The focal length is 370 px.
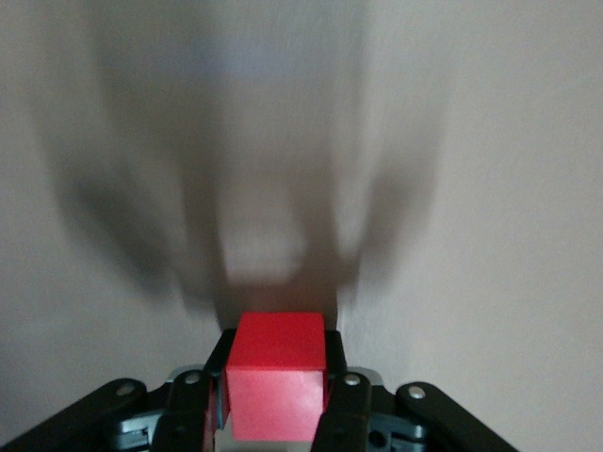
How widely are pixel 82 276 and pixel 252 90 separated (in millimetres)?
105

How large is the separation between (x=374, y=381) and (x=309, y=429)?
31 mm

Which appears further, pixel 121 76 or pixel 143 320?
pixel 143 320

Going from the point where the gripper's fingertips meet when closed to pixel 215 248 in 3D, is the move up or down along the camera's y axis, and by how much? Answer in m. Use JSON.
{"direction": "up", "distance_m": 0.055}

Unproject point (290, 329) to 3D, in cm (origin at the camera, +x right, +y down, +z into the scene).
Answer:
(-0.6, 4.0, 14.8)

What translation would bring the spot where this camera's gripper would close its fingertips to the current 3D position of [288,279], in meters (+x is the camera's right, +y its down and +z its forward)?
(0.004, -0.042, -0.012)

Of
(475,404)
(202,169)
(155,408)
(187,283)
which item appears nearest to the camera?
(155,408)

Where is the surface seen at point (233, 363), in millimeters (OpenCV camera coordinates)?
(-25, 47, 128)

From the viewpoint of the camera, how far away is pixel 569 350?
168 mm

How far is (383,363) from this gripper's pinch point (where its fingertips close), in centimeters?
4.9

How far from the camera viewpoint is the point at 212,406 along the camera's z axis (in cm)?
11.3

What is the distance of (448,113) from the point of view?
12.4 cm

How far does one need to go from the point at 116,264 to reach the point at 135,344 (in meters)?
0.042

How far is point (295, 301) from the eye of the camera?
0.515 feet

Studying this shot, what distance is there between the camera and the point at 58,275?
0.496 feet

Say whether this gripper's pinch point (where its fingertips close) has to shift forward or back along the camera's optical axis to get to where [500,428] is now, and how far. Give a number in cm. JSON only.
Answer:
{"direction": "forward", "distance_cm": 2.4}

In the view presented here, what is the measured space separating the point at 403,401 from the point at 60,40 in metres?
0.153

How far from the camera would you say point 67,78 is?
0.119m

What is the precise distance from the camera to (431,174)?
133 mm

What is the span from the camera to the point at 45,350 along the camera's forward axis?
168 millimetres

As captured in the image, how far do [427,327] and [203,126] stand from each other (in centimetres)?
12.6

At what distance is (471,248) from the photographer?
0.146 m

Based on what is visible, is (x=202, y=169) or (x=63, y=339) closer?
(x=202, y=169)

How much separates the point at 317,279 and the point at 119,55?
0.349 feet

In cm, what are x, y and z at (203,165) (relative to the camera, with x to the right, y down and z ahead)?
(-3.6, -2.3, 13.2)

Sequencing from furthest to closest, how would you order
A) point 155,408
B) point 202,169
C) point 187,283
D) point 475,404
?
point 475,404
point 187,283
point 202,169
point 155,408
